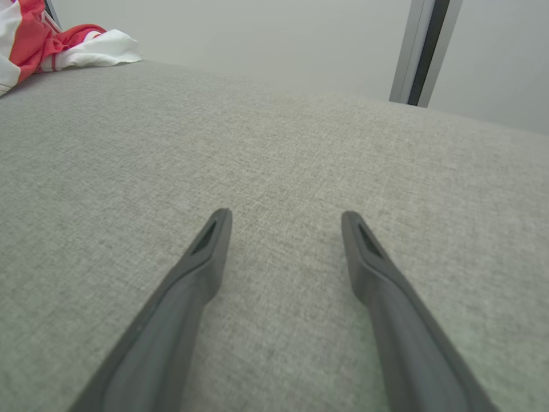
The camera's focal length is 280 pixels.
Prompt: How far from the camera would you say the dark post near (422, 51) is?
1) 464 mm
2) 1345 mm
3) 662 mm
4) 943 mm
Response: 1

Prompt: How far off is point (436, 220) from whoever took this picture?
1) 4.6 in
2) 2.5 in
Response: 1

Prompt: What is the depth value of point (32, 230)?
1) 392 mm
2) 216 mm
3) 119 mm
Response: 3

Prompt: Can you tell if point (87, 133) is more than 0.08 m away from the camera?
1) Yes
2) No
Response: 1

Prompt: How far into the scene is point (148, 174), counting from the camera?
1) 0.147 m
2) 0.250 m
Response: 1

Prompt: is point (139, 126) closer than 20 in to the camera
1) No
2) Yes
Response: 2

